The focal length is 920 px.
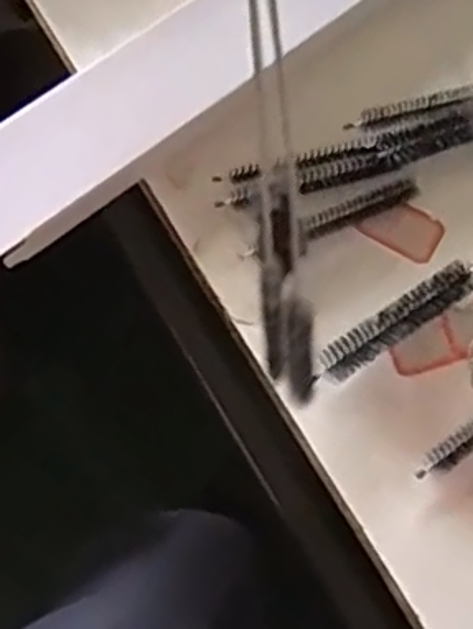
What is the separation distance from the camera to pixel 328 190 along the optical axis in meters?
0.395

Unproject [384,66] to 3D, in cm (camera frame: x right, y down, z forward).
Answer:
(6.9, -11.6, 42.7)

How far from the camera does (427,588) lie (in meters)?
0.357

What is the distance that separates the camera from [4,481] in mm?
957

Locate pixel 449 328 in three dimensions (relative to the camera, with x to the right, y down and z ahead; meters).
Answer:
(0.089, 0.006, 0.389)

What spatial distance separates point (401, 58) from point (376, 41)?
0.014m

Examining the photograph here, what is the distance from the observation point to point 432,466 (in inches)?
14.59

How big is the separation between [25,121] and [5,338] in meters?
0.595

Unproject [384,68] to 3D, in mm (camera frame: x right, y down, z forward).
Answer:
(69, -115, 426)

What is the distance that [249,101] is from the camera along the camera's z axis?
1.329ft

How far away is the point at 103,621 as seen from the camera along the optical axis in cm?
50.3

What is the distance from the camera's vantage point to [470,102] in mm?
417

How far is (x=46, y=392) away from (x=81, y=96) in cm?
60.0

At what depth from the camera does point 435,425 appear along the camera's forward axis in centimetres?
38.1

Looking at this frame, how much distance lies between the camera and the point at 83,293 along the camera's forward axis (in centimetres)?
94.9

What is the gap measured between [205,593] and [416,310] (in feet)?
0.736

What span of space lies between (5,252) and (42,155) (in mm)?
46

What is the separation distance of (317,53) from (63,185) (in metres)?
0.134
